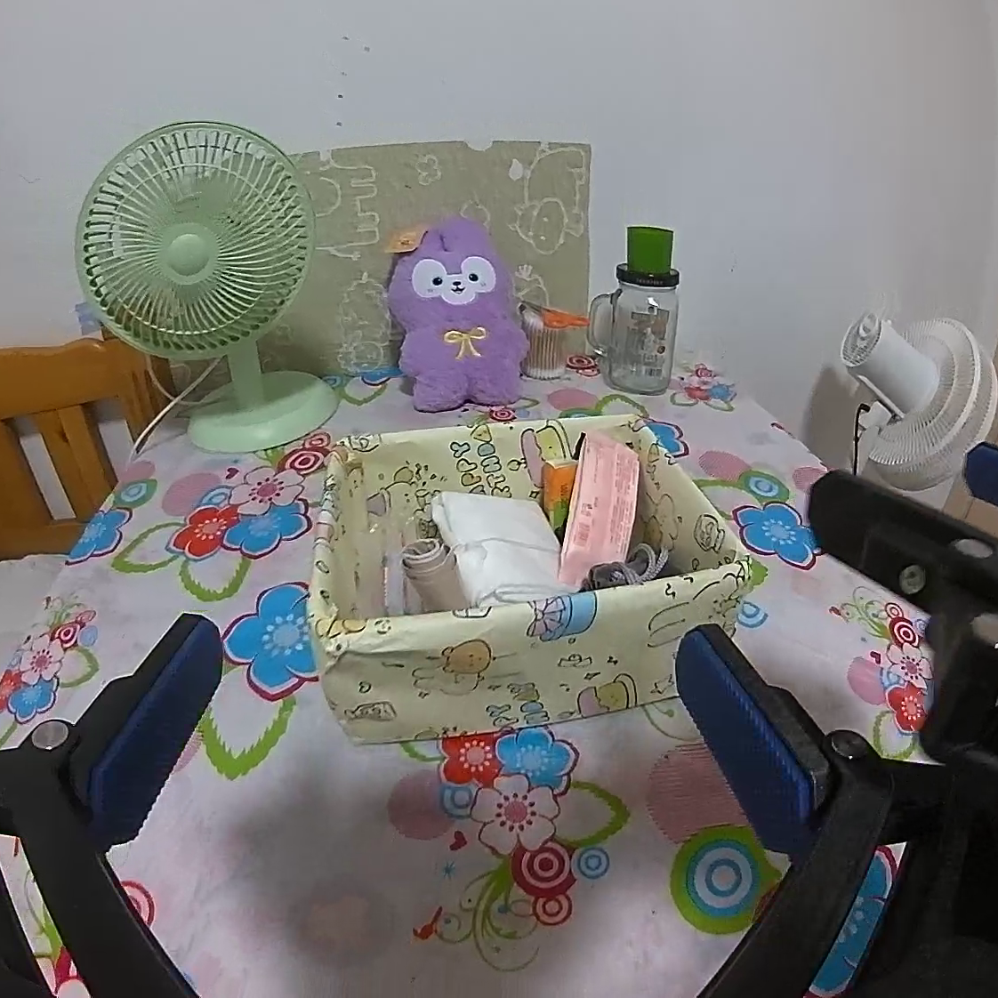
How far does the pale yellow fabric box at (472, 671) lie from the point of view of this shot?
A) 22 cm
B) 90 cm
C) 44 cm
Answer: A) 22 cm
Between the purple plush toy at (452, 301) and the green desk fan at (196, 225), what's closest to the camera?
A) the green desk fan
B) the purple plush toy
Answer: A) the green desk fan
What gripper opening do I need for the purple plush toy at (452, 301)?
A) 12 cm
B) 27 cm
C) 6 cm
D) 3 cm
Answer: A) 12 cm
Tell me the distance from the viewpoint to the pink packet at (606, 489).
A) 16 cm
B) 31 cm
Answer: B) 31 cm
Can you measure the pink packet at (606, 489) to the green desk fan at (196, 225)?
A) 112 cm
B) 64 cm
C) 196 cm
D) 37 cm
Answer: D) 37 cm
